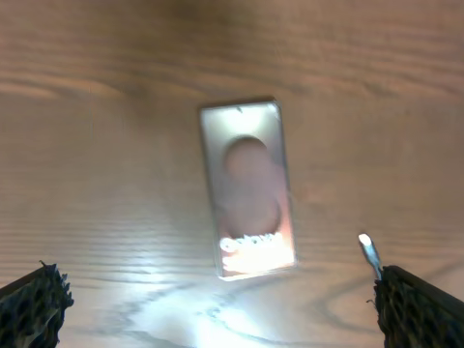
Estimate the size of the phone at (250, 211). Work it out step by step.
Actual size ≈ 17.2 cm
Endpoints: (238, 102), (258, 275)
Size in the image = √((258 - 238)² + (275 - 102)²) = 174 px
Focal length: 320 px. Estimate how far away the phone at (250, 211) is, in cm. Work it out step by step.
Depth = focal length · actual size / size in the image = 320 · 17.2 / 174 = 31.6 cm
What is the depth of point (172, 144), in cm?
30.1
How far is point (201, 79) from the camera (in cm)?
30.2
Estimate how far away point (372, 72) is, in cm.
32.2
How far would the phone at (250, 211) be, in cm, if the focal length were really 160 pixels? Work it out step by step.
Depth = focal length · actual size / size in the image = 160 · 17.2 / 174 = 15.8 cm
